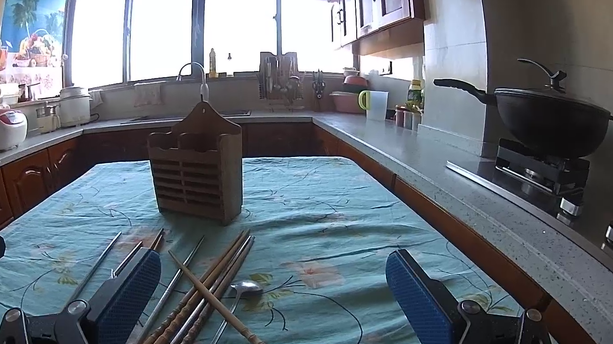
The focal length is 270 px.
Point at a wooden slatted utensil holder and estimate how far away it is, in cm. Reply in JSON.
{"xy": [197, 158], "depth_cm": 38.8}
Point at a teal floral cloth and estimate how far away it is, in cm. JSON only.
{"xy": [326, 227], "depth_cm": 38.5}
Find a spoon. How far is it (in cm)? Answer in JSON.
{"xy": [243, 287], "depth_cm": 26.2}
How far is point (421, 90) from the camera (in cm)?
115.9
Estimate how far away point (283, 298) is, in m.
0.251
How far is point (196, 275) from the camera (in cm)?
28.5
